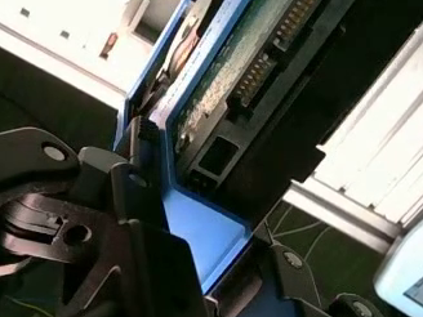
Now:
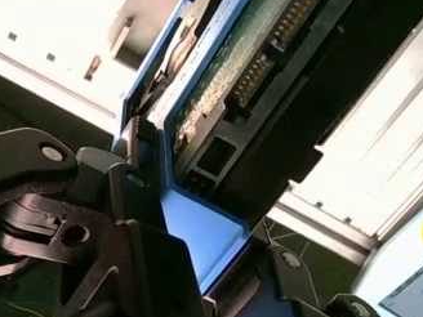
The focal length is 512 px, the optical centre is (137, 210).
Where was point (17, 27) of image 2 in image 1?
[29, 3]
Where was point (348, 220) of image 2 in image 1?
[372, 207]
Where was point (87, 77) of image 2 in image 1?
[102, 56]
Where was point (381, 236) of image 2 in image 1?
[406, 223]
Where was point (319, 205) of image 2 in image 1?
[342, 190]
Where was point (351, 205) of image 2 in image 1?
[375, 190]
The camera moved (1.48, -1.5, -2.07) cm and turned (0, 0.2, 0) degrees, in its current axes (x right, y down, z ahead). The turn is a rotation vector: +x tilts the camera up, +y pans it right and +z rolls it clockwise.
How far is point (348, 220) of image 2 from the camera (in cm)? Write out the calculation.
Same point in image 1: (372, 207)
Lens distortion: small
Without the rotation = (372, 207) rotated by (0, -0.2, 0) degrees = (370, 207)
Shift in x = 370 - 348 = 22 px
Pixels from centre = 370 - 137 = 233 px
Depth = (focal length * move right - pixels from centre * move ahead) / shift = (512 * 1.48 - 233 * (-2.07)) / 22 = (757.76 - (-482.31)) / 22 = 1240.07 / 22 = 56.4 cm
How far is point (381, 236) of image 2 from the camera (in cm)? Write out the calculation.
Same point in image 1: (406, 223)
Lens distortion: small
Without the rotation = (406, 223) rotated by (0, -0.2, 0) degrees = (404, 223)
Shift in x = 404 - 381 = 23 px
Pixels from centre = 404 - 137 = 267 px
Depth = (focal length * move right - pixels from centre * move ahead) / shift = (512 * 1.48 - 267 * (-2.07)) / 23 = (757.76 - (-552.69)) / 23 = 1310.45 / 23 = 57.0 cm
